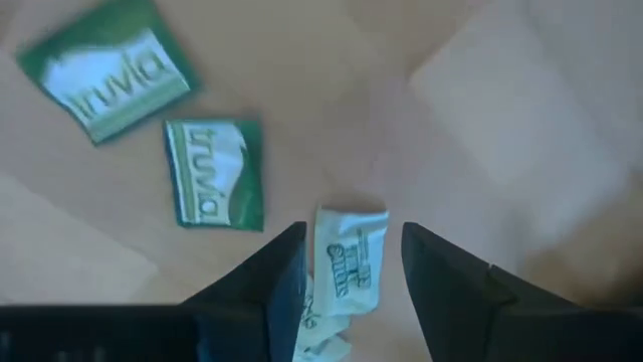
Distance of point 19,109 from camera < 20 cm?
yep

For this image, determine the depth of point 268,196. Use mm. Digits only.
146

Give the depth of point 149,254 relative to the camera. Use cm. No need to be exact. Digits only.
16

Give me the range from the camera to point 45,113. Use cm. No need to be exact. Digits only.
13

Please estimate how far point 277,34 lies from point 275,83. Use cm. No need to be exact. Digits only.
2

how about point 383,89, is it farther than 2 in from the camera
yep

